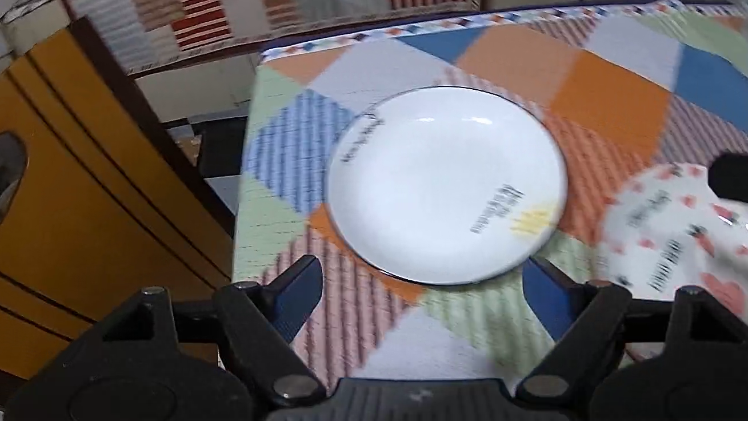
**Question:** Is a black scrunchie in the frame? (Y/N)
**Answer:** N

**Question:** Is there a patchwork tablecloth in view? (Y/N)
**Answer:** Y

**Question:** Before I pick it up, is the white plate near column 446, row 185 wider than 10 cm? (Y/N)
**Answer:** Y

